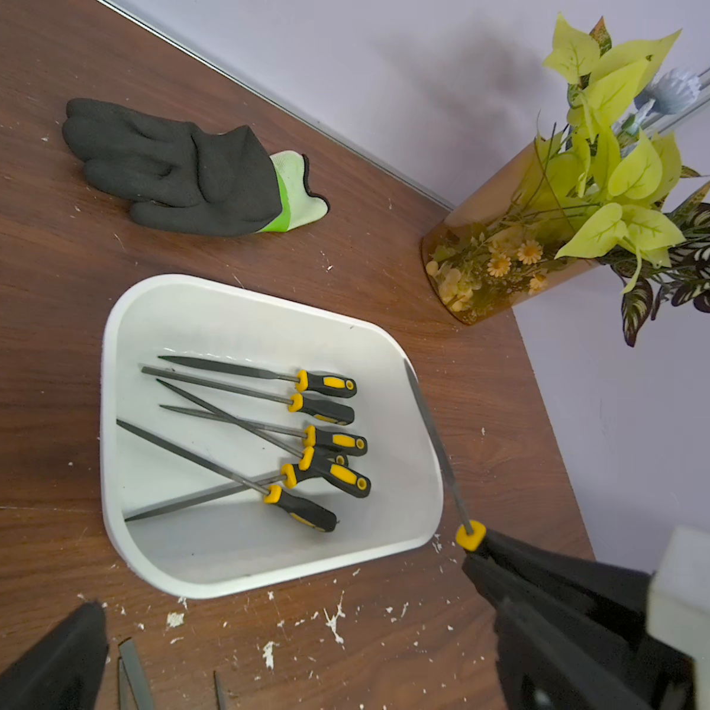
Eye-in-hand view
(1) How far do I need to slide sideways to line up with the black glove? (Unit: cm) Reply in plain English.
Solution: That's 8 cm left.
(2) What vertical jog, in the gripper's own frame, puts the fingertips in line with the black glove? (Unit: cm) Reply in plain English.
Solution: Around 8 cm up, I think.
(3) Is the fingertip distance to the white storage box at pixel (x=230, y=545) shorter than 10 cm? Return a boolean.
Solution: False
